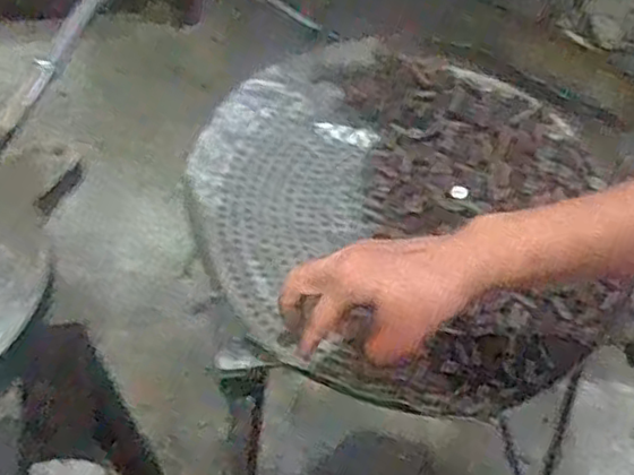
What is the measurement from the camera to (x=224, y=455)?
61.4 centimetres

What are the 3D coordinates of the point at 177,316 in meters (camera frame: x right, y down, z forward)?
(-0.121, 0.068, 0.654)

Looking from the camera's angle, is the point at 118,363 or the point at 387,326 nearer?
the point at 387,326

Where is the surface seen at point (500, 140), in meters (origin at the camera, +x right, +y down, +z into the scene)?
(0.174, -0.091, 0.722)

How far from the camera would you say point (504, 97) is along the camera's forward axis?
2.508 ft

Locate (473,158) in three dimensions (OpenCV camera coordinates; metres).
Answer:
(0.146, -0.074, 0.715)

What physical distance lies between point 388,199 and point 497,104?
0.500ft

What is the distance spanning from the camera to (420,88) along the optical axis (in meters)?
0.77

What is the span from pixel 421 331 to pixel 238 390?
0.24 metres

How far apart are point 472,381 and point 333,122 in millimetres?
301

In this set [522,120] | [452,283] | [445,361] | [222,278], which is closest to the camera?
[452,283]

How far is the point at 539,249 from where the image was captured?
0.44 m

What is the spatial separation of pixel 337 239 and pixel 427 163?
0.12 m

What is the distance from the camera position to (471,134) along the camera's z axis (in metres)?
0.74

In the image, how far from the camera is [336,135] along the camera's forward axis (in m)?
0.77

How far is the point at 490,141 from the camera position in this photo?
723mm

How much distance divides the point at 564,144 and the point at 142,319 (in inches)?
16.83

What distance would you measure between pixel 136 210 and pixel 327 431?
25.5 centimetres

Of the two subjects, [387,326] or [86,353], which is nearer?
[387,326]

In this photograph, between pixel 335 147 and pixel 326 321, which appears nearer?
pixel 326 321

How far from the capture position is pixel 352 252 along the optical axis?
0.48m

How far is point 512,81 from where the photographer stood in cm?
77.2

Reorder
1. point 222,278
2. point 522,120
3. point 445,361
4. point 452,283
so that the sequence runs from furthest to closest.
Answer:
point 522,120 > point 222,278 > point 445,361 > point 452,283
